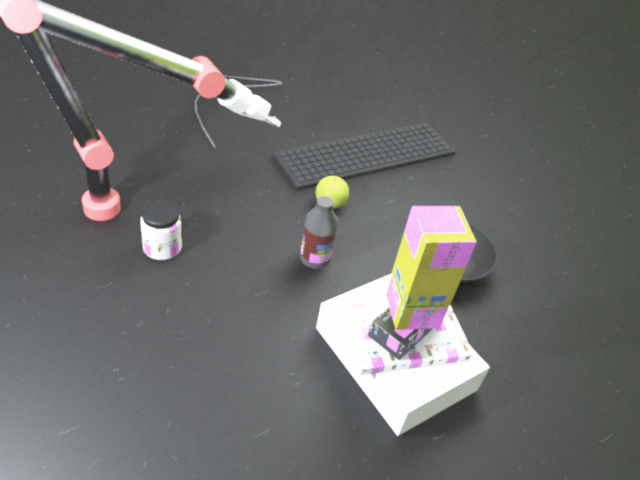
distance camera to point (191,76): 1.13 meters.
distance from camera to the keyboard at pixel (362,154): 1.50 meters.
the box at pixel (429,266) vs the bottle at pixel (319,234) nearer: The box.
measured distance the bottle at pixel (319,234) to the keyboard at pixel (362,154): 0.39 meters.
closer one (point (301,198), point (448,386)): Point (448,386).
